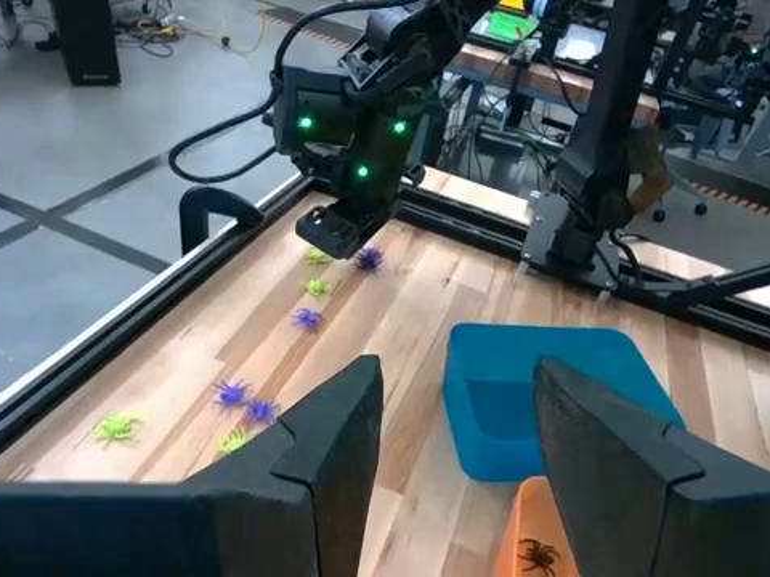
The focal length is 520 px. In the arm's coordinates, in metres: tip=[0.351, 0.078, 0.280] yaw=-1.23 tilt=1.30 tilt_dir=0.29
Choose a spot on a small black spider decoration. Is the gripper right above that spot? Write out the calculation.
Small black spider decoration: pixel (543, 553)
Spot straight below the gripper: below the picture
Gap right in the picture ≈ 0.138 m
Gap up in the picture ≈ 0.123 m
Picture right, in the arm's axes = (cos(yaw), sin(yaw)) = (cos(-1.23), sin(-1.23)) = (0.334, -0.942)
Picture up, in the arm's axes = (-sin(yaw), cos(yaw)) = (0.942, 0.334)
Move = gap right × picture right + gap up × picture up = 0.138 × (0.334, -0.942) + 0.123 × (0.942, 0.334) = (0.162, -0.089) m
Goal = tip + move = (0.351, 0.078) + (0.162, -0.089) = (0.513, -0.011) m
Length of the move = √(0.162² + (-0.089)²) = 0.185 m
Lined up (within 0.02 m)? 0.185 ≥ 0.02, so no
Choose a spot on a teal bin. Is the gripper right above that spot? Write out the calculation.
Teal bin: pixel (496, 351)
Spot straight below the gripper: below the picture
Gap right in the picture ≈ 0.108 m
Gap up in the picture ≈ 0.286 m
Picture right, in the arm's axes = (cos(yaw), sin(yaw)) = (cos(-1.23), sin(-1.23)) = (0.334, -0.942)
Picture up, in the arm's axes = (-sin(yaw), cos(yaw)) = (0.942, 0.334)
Move = gap right × picture right + gap up × picture up = 0.108 × (0.334, -0.942) + 0.286 × (0.942, 0.334) = (0.305, -0.006) m
Goal = tip + move = (0.351, 0.078) + (0.305, -0.006) = (0.656, 0.072) m
Length of the move = √(0.305² + (-0.006)²) = 0.305 m
Lined up (within 0.02 m)? 0.305 ≥ 0.02, so no
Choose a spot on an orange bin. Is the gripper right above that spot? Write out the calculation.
Orange bin: pixel (534, 523)
Spot straight below the gripper: below the picture
Gap right in the picture ≈ 0.128 m
Gap up in the picture ≈ 0.137 m
Picture right, in the arm's axes = (cos(yaw), sin(yaw)) = (cos(-1.23), sin(-1.23)) = (0.334, -0.942)
Picture up, in the arm's axes = (-sin(yaw), cos(yaw)) = (0.942, 0.334)
Move = gap right × picture right + gap up × picture up = 0.128 × (0.334, -0.942) + 0.137 × (0.942, 0.334) = (0.172, -0.075) m
Goal = tip + move = (0.351, 0.078) + (0.172, -0.075) = (0.523, 0.003) m
Length of the move = √(0.172² + (-0.075)²) = 0.188 m
Lined up (within 0.02 m)? 0.188 ≥ 0.02, so no
